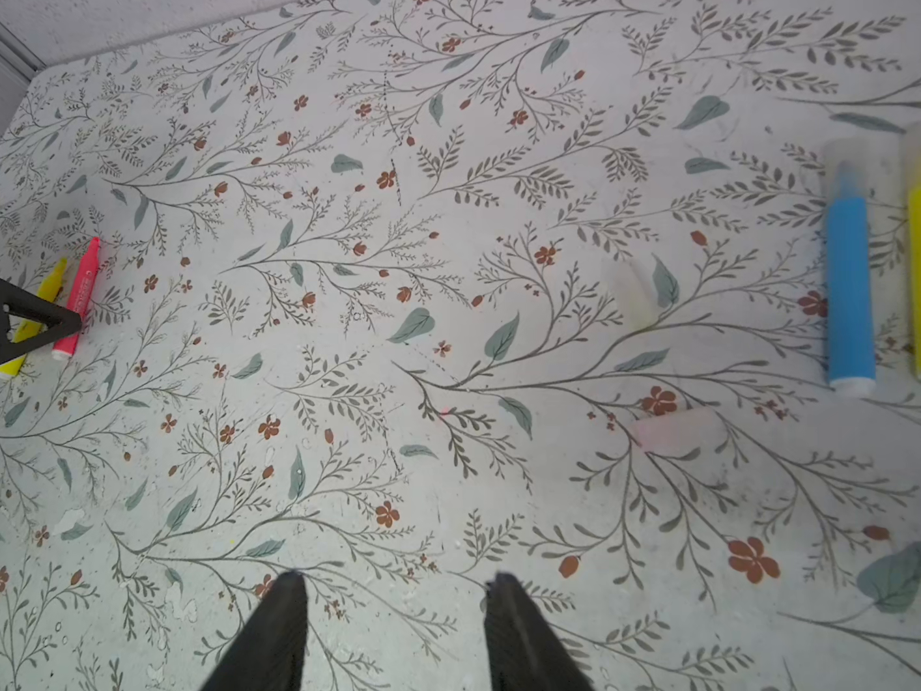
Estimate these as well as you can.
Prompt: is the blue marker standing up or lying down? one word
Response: lying

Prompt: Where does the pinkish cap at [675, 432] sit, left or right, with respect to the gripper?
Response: Right

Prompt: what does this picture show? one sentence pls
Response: A floral-patterned table surface with blue, yellow and pink markers and a couple of loose translucent caps, with dark gripper fingers at the bottom edge.

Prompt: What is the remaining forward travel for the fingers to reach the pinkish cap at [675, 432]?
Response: 12.1 cm

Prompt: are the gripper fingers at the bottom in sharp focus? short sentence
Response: No, the dark fingers at the bottom edge are blurry.

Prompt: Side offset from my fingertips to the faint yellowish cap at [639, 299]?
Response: Right 14.4 cm

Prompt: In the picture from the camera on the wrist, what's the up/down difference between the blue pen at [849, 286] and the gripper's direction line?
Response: Up 1.7 cm

